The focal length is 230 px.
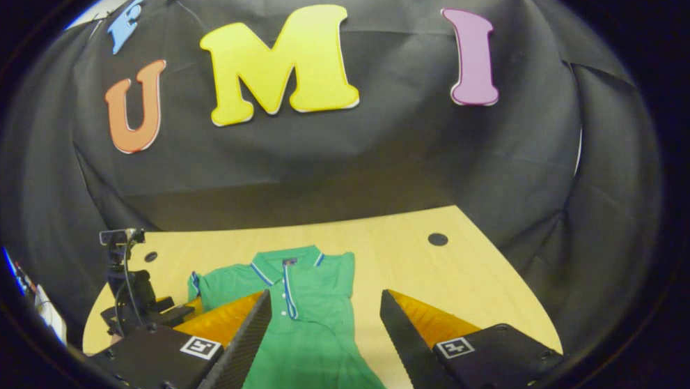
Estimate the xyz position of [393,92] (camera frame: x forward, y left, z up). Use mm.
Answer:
(433, -111, 251)

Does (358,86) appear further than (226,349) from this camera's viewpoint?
Yes

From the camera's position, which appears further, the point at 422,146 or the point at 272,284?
the point at 422,146

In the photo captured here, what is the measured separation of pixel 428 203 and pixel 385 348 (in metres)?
0.491

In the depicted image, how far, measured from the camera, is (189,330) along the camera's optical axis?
69mm

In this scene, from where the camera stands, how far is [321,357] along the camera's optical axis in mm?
271

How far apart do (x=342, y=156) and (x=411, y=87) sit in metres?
0.244

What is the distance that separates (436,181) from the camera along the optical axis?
0.598 metres

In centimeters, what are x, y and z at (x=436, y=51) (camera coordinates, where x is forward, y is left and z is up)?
(37.2, -21.6, 36.3)

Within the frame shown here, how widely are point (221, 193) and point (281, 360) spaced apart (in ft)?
1.561

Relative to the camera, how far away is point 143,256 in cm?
46.3

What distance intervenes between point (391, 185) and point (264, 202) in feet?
1.123

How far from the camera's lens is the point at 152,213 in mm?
548

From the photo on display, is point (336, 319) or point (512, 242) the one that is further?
point (512, 242)

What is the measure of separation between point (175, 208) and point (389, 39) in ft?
2.572

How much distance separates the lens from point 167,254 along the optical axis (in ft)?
1.614

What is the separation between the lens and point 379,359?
0.268 metres

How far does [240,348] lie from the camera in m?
0.071

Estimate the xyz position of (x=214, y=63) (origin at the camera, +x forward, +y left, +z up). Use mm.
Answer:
(371, 300, 357)

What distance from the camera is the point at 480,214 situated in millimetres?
640

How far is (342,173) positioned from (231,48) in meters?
0.450

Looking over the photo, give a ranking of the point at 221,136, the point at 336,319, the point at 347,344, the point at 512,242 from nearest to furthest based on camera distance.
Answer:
1. the point at 347,344
2. the point at 336,319
3. the point at 221,136
4. the point at 512,242

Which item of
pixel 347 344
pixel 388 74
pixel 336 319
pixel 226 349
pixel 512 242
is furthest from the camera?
pixel 512 242
